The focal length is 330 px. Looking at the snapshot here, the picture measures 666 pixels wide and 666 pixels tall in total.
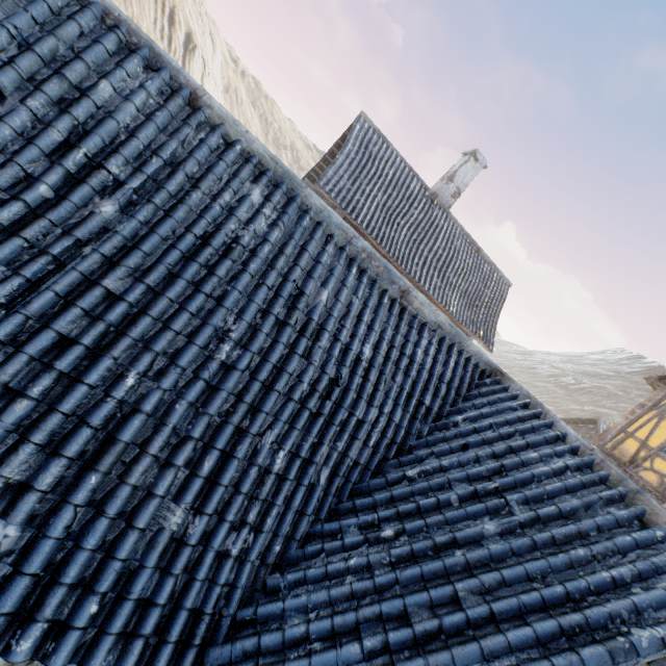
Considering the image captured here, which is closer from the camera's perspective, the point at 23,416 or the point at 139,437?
the point at 23,416

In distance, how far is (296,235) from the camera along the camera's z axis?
3.38 metres

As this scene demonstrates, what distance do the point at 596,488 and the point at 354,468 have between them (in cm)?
232

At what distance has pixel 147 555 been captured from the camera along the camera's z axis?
2.38m

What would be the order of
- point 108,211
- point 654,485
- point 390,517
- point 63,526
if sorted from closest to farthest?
1. point 63,526
2. point 108,211
3. point 390,517
4. point 654,485

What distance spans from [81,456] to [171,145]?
2530mm

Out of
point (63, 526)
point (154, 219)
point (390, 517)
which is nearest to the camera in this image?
point (63, 526)

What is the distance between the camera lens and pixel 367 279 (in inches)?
155

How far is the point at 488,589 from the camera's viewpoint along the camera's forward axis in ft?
8.53

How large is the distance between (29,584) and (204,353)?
5.74 ft

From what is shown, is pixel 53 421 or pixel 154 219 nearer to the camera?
pixel 53 421

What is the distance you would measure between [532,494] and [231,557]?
2779 mm

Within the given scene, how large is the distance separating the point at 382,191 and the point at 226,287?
10623mm

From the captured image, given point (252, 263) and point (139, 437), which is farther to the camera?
point (252, 263)

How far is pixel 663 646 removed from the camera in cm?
219

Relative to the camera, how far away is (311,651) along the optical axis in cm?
243

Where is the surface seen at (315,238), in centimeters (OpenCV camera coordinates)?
(-18, -99, 351)

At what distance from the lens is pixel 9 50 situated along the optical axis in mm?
2354

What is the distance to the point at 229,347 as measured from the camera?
295 centimetres

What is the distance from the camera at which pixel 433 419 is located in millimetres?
4223

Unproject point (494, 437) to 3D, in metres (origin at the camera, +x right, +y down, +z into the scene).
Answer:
(1.86, 1.20, 3.83)

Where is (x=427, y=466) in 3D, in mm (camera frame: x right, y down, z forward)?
(1027, 1459, 3633)

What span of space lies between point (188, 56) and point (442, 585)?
71.3 meters
